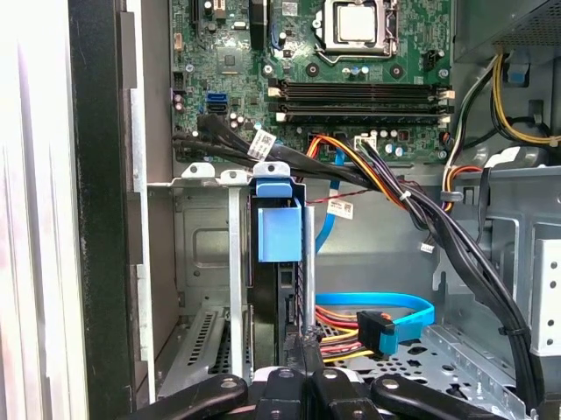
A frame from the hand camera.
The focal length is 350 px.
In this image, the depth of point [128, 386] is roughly 15.0 centimeters.
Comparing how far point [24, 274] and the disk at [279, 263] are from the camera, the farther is point [24, 274].
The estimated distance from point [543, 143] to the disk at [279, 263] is 25.1 centimeters.
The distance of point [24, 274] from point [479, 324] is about 39.7 centimeters.
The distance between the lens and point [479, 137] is 32.4 centimeters.
